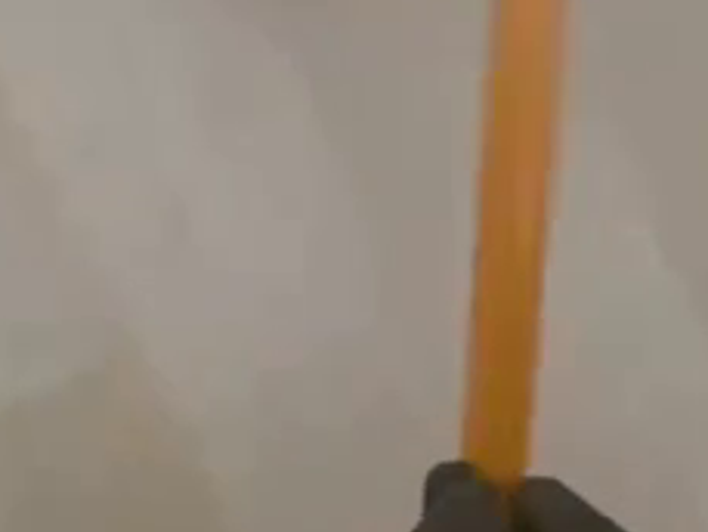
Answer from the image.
The distance between the camera and the spot at pixel (214, 242) comes out to 18.2 centimetres.
distance from the spot at pixel (214, 242) to the spot at pixel (214, 57) is roughly 3.4 centimetres
The distance from the camera to the spot at pixel (564, 81) is 18.8 centimetres.
The spot at pixel (403, 313) lies at roughly 18.0 centimetres from the camera.
Relative to the camera, the spot at pixel (245, 406) sits at a depth of 17.7 centimetres.
Seen from the camera, the spot at pixel (573, 248) lies at a depth of 18.3 centimetres.
The actual distance between the spot at pixel (245, 406) and the spot at pixel (564, 81) is close to 8.3 centimetres.
The spot at pixel (700, 208) is at a depth of 18.5 centimetres.
